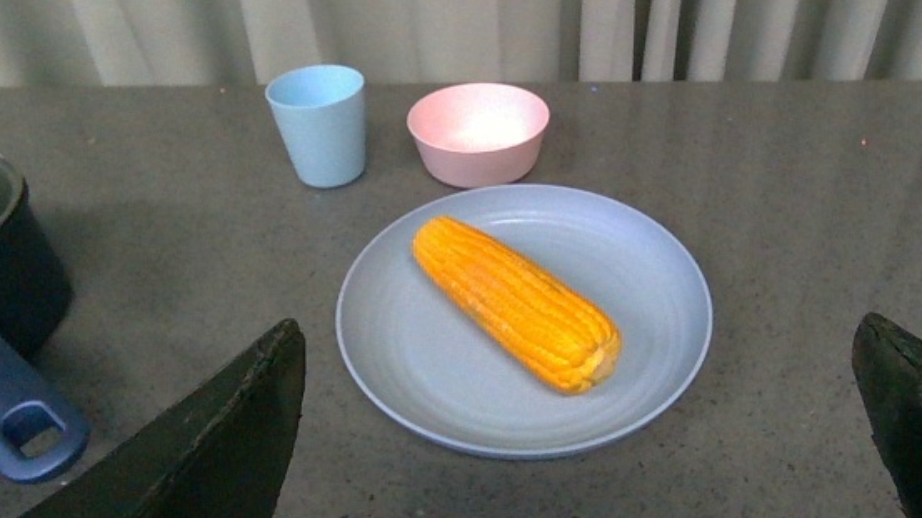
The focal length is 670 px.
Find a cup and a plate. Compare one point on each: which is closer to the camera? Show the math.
Cup: pixel (319, 137), depth ≈ 51.2 cm
Plate: pixel (415, 353), depth ≈ 38.7 cm
Comparison: 38.7 < 51.2
Closer to the camera: plate
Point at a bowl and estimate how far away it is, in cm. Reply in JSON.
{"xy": [479, 132], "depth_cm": 60.6}
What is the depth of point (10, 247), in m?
0.373
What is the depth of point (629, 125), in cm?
63.2
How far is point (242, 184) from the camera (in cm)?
55.0
